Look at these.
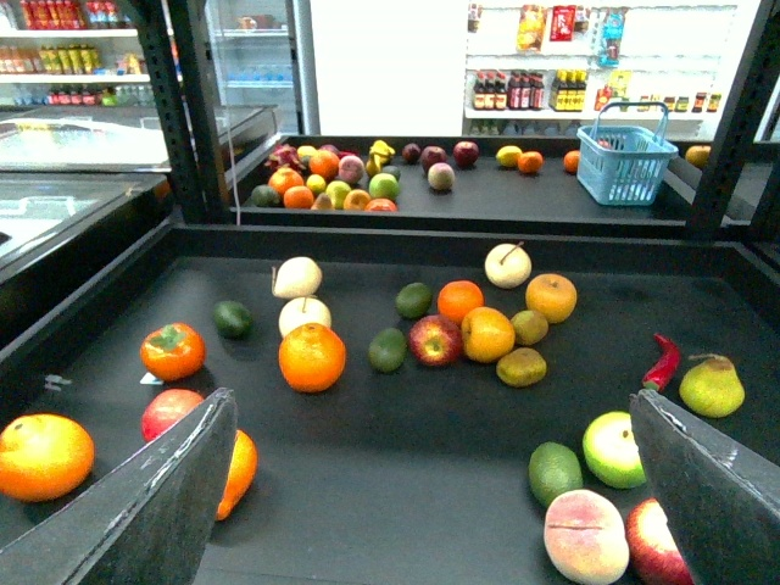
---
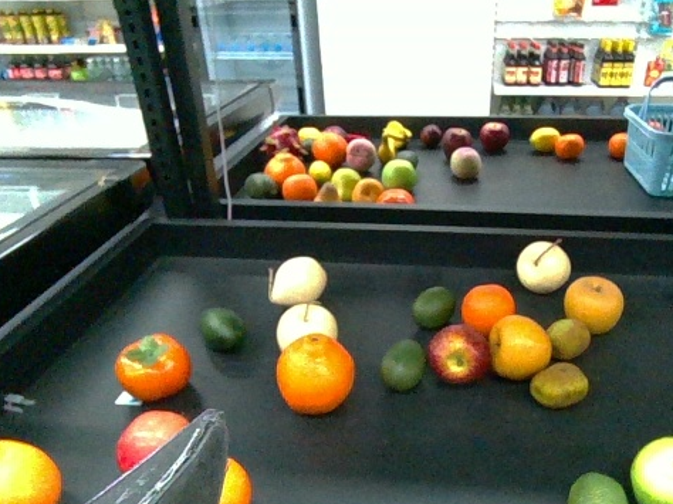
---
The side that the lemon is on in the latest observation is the right.
